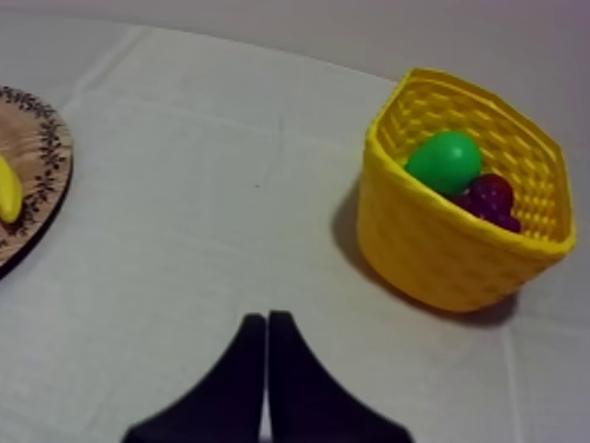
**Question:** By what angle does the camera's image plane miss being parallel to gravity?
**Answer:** 44 deg

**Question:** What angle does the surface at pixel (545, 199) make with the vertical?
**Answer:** 16 deg

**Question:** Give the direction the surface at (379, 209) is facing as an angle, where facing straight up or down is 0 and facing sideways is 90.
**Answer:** 79 deg

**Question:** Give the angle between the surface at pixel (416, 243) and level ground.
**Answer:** 82 deg

